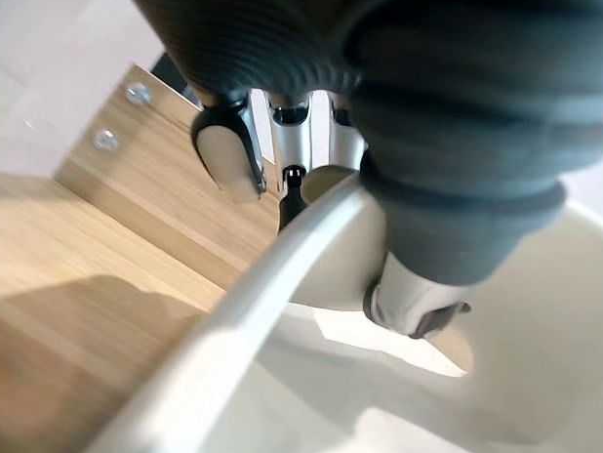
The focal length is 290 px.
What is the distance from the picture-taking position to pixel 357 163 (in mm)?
106

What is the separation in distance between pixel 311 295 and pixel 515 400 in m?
0.14

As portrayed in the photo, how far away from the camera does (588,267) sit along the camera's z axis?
94 mm

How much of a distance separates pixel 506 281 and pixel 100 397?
135 millimetres

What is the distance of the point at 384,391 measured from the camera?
0.391 feet

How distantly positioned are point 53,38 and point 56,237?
103 mm

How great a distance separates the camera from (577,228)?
0.291 ft

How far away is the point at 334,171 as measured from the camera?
0.301 feet

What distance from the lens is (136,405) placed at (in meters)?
0.05

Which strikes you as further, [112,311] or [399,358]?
[399,358]

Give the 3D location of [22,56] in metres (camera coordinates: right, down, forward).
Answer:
(-0.121, -0.074, 0.133)

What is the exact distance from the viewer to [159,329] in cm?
8.4

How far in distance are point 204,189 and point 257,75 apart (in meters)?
0.08

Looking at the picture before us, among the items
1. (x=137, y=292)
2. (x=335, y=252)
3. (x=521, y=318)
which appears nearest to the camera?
(x=335, y=252)

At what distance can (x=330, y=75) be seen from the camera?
6.4 cm

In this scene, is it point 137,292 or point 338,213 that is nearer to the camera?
point 338,213

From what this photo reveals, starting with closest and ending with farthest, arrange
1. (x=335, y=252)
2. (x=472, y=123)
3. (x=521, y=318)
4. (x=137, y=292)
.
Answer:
(x=472, y=123)
(x=335, y=252)
(x=137, y=292)
(x=521, y=318)

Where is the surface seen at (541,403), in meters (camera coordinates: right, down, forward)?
(0.119, 0.088, 0.137)

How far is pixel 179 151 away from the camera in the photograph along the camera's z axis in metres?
0.14

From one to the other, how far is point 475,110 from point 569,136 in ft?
0.05

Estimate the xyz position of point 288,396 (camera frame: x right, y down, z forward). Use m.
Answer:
(-0.004, 0.051, 0.086)

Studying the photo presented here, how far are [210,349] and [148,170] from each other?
110 mm
